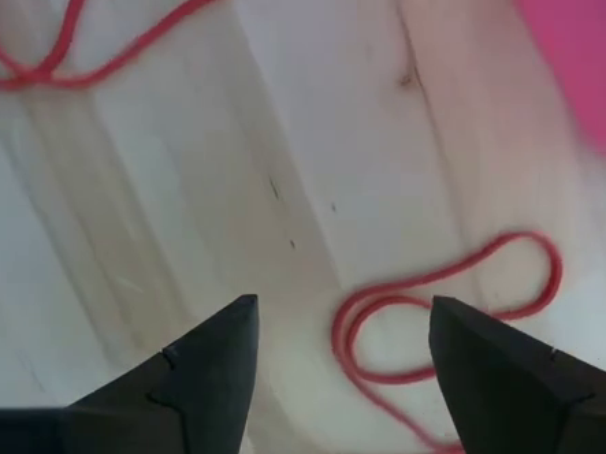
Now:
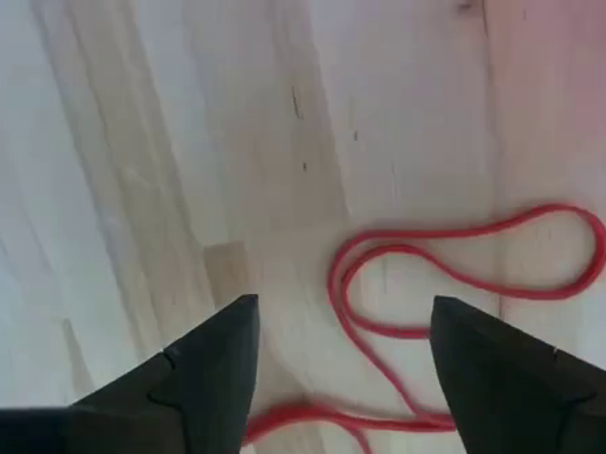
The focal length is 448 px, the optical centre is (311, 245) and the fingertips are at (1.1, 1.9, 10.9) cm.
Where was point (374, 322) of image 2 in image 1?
[381, 374]
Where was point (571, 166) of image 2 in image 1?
[517, 199]
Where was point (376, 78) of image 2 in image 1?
[342, 154]
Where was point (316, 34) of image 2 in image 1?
[283, 124]
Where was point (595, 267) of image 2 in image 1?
[554, 282]
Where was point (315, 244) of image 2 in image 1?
[314, 312]
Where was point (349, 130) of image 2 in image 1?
[326, 203]
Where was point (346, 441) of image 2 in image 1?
out of view
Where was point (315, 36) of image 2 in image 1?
[282, 125]
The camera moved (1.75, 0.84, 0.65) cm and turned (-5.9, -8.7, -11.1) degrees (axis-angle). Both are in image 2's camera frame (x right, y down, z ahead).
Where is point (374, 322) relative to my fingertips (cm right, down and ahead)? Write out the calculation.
In image 1: (381, 374)
Lens distortion: small
With the camera's turn undone = (381, 374) rotated by (5.9, 8.7, 11.1) degrees = (427, 346)
Shift in x = 427 - 374 = 53 px
Pixels from centre = 427 - 311 = 116 px
Depth = (focal length * move right - pixels from centre * move ahead) / shift = (448 * 1.75 - 116 * 0.65) / 53 = (784 - 75.4) / 53 = 708.6 / 53 = 13.4 cm
Right of the camera = (x - centre x) * depth / focal length = (374 - 311) * 13.4 / 448 = 1.9 cm
Down from the camera = (y - centre y) * depth / focal length = (322 - 245) * 13.4 / 448 = 2.3 cm
Offset = (right, down, depth) - fingertips = (1.9, 2.3, 13.4) - (1.1, 1.9, 10.9) = (0.8, 0.4, 2.5) cm
Between the fingers? no
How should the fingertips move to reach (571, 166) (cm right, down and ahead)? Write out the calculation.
In image 1: (517, 199)
Lens distortion: small
With the camera's turn undone = (517, 199) rotated by (5.9, 8.7, 11.1) degrees = (620, 198)
Shift in x = 620 - 571 = 49 px
Pixels from centre = 620 - 311 = 309 px
Depth = (focal length * move right - pixels from centre * move ahead) / shift = (448 * 1.75 - 309 * 0.65) / 49 = (784 - 200.85) / 49 = 583.15 / 49 = 11.9 cm
Right of the camera = (x - centre x) * depth / focal length = (571 - 311) * 11.9 / 448 = 6.9 cm
Down from the camera = (y - centre y) * depth / focal length = (166 - 245) * 11.9 / 448 = -2.1 cm
Offset = (right, down, depth) - fingertips = (6.9, -2.1, 11.9) - (1.1, 1.9, 10.9) = (5.8, -4.0, 1.0) cm
Between the fingers? no
